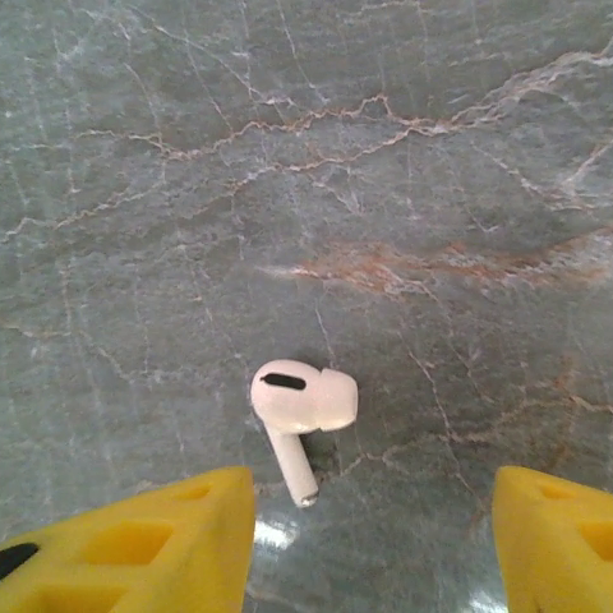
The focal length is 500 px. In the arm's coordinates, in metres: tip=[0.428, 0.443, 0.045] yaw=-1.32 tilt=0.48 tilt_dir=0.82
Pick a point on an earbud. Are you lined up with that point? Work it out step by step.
Earbud: pixel (303, 401)
Spot straight below the gripper: (396, 455)
Error right in the image ≈ -0.018 m
Error up in the image ≈ 0.015 m
Image right, in the arm's axes = (cos(yaw), sin(yaw)) = (cos(-1.32), sin(-1.32)) = (0.248, -0.969)
Image up, in the arm's axes = (-sin(yaw), cos(yaw)) = (0.969, 0.248)
Move = error right · image right + error up · image up = -0.018 · (0.248, -0.969) + 0.015 · (0.969, 0.248) = (0.010, 0.021) m
Target = tip + move = (0.428, 0.443) + (0.010, 0.021) = (0.438, 0.464) m
Length of the move = √(0.010² + 0.021²) = 0.023 m
Lined up (within 0.02 m)? 0.023 ≥ 0.02, so no
